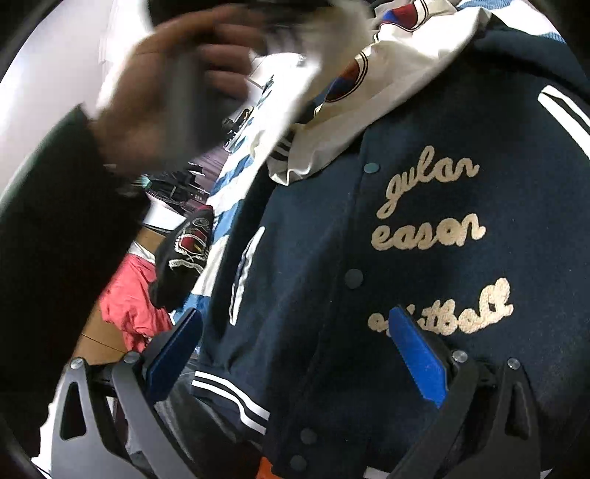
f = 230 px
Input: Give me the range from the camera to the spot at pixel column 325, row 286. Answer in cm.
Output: About 18.4cm.
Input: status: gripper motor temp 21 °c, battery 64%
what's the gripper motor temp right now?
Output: 21 °c
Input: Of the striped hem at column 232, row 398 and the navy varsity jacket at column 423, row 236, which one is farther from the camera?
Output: The striped hem.
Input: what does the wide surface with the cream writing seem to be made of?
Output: it looks like soft, thick fabric.
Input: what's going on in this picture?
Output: a gripper with blue pads hovers over a dark jacket with cream script lettering, while a blurry hand reaches in from the left and other clothes lie around.
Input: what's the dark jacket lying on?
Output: a blue and white striped cloth
